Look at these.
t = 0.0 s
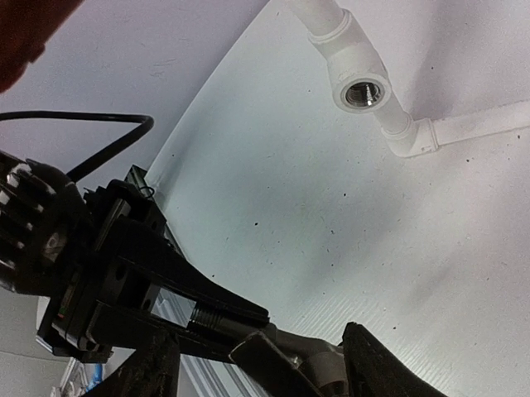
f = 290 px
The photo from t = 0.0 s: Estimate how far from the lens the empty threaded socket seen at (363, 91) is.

16.1 cm.

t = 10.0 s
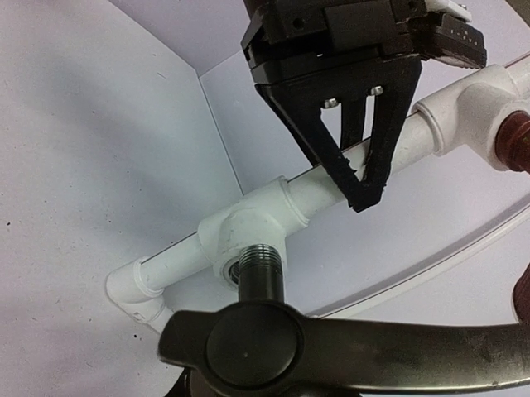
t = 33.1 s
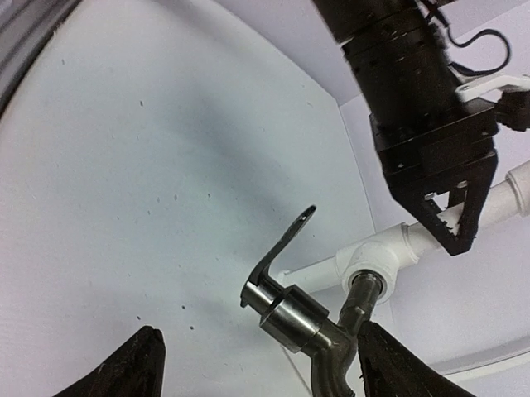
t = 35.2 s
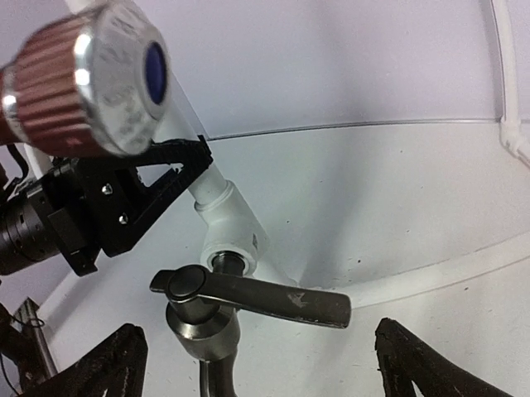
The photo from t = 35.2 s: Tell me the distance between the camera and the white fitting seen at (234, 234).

18.5 cm.

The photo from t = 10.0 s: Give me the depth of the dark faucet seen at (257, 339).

5.9 cm.

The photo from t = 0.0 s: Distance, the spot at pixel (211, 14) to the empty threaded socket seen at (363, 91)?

60.9 cm.

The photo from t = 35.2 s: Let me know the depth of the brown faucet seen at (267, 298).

9.2 cm.

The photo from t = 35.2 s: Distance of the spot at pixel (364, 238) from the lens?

33.3 cm.

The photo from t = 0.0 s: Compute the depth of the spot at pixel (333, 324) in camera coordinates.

26.4 cm.

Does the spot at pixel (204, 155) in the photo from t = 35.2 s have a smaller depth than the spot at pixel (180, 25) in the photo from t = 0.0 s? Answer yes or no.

Yes.

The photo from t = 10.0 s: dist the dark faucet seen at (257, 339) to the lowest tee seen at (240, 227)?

8.4 cm.

